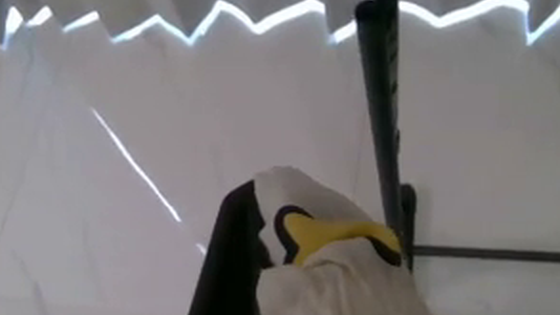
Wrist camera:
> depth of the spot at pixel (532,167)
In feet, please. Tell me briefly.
The spot at pixel (532,167) sits about 4.1 ft away.
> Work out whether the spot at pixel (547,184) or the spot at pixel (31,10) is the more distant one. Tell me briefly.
The spot at pixel (31,10) sits farther back.
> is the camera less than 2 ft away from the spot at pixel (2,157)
No
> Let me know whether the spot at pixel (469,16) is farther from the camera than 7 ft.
No
